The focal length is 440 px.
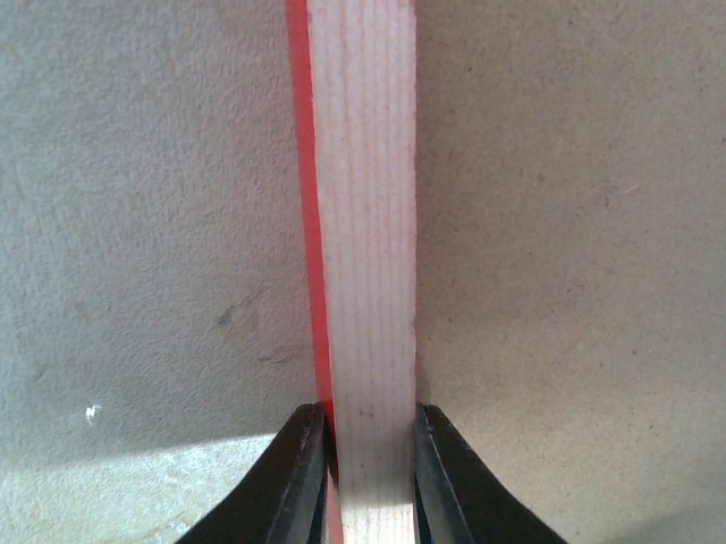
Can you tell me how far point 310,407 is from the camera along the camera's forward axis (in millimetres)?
90

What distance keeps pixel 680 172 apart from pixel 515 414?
0.214ft

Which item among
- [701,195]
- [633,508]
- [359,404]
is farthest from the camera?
[633,508]

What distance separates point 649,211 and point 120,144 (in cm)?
10.7

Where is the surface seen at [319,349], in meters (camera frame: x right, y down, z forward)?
(-0.009, 0.015, 0.088)

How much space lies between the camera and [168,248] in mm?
81

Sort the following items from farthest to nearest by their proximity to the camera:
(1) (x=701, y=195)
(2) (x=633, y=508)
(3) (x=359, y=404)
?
(2) (x=633, y=508), (1) (x=701, y=195), (3) (x=359, y=404)

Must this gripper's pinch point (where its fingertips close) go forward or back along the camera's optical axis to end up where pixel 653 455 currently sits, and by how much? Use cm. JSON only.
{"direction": "forward", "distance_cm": 2.8}

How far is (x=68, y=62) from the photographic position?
0.07 meters

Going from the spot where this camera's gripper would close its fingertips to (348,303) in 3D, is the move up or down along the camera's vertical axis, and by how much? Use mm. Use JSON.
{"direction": "up", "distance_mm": 29}

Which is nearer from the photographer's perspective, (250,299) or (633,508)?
(250,299)

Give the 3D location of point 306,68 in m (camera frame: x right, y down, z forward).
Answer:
(-0.010, -0.034, 0.073)

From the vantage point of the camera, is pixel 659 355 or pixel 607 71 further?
pixel 659 355

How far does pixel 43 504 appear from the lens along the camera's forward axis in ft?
0.29

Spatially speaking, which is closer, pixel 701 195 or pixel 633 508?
pixel 701 195

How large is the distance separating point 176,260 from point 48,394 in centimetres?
3.6

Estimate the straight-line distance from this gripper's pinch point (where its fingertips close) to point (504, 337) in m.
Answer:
0.04

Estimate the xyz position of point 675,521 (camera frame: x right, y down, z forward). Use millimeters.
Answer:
(97, 78, 137)

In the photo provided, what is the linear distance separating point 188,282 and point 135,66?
0.04 meters

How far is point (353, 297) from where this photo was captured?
0.236ft

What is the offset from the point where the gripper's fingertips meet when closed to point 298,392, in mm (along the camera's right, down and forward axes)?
(-16, -8, 2)

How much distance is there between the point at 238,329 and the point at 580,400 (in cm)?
8.3

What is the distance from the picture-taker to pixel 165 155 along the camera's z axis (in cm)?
7.6

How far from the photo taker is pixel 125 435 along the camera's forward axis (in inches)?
3.52

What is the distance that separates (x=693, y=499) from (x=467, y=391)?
99 mm

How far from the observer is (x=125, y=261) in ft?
0.26

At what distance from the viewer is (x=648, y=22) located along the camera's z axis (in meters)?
0.08
